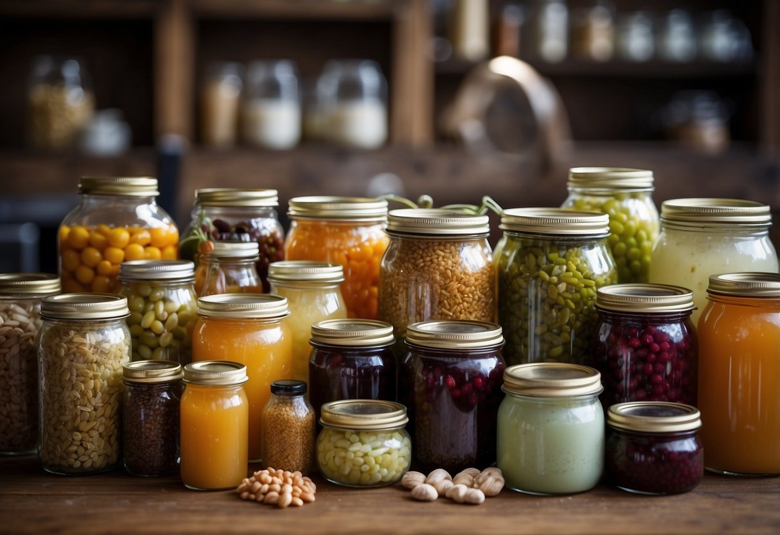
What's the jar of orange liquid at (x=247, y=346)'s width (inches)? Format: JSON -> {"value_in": 3.2}
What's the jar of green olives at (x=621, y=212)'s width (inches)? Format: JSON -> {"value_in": 3.3}
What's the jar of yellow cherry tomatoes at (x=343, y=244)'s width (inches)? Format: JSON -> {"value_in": 3.8}
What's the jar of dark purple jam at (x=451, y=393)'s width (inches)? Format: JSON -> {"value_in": 3.3}
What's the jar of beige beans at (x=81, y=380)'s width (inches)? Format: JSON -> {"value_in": 2.5}
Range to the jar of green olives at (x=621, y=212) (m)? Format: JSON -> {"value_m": 1.214}
